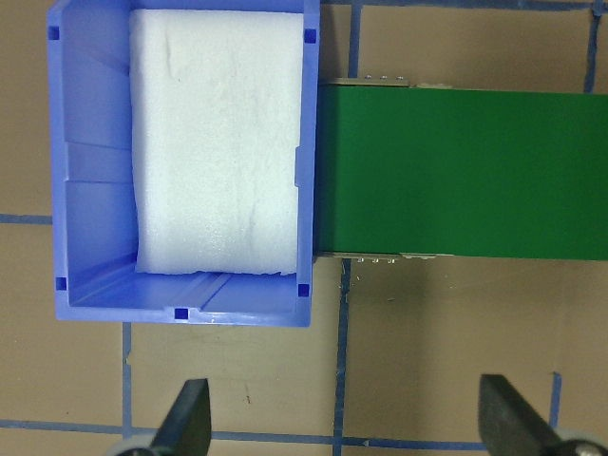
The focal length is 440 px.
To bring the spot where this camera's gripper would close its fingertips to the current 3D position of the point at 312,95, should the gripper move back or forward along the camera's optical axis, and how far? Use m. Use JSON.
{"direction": "forward", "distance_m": 0.168}

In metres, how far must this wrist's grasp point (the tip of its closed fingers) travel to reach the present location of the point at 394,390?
0.365

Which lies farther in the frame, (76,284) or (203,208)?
(203,208)

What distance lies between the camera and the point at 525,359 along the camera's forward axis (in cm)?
48.6

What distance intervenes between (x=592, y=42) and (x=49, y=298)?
0.642 meters

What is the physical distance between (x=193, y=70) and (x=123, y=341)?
30.3cm

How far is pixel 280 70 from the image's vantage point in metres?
0.427

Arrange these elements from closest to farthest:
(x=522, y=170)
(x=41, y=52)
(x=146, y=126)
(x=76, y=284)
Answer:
(x=76, y=284), (x=522, y=170), (x=146, y=126), (x=41, y=52)

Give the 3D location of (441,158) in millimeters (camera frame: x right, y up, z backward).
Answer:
(122, 65, -399)

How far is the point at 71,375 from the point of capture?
0.500m

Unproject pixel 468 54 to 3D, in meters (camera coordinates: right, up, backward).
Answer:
(0.168, 0.181, -0.455)

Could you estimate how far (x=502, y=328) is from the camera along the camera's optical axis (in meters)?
0.482

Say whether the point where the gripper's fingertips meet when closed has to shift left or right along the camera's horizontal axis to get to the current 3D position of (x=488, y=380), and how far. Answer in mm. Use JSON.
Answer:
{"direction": "right", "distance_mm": 45}

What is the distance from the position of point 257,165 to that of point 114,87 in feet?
0.492

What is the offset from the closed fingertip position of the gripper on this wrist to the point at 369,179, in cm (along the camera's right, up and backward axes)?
(4.4, 10.4, -24.1)

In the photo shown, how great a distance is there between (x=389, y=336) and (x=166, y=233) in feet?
0.860

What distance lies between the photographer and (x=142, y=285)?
41.9 centimetres

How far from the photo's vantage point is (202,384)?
0.139 meters

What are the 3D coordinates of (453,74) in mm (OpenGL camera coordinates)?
(152, 161, -457)

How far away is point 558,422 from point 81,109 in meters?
0.577

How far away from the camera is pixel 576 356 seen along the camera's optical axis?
484 mm

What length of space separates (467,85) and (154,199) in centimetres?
34.2

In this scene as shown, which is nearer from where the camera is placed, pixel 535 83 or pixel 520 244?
pixel 520 244

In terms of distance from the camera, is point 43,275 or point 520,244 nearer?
point 520,244

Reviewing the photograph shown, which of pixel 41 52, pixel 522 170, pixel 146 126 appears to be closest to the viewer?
pixel 522 170

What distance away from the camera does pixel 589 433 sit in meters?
0.493

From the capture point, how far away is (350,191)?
1.321 ft
